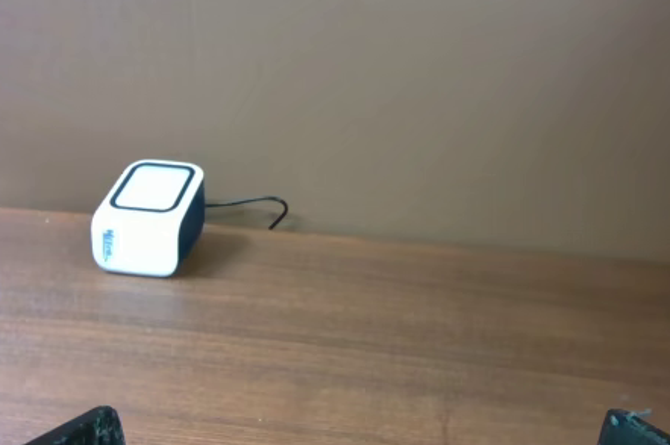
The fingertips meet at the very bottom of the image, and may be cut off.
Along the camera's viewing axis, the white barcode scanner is 48.6 cm out.
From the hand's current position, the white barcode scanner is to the left.
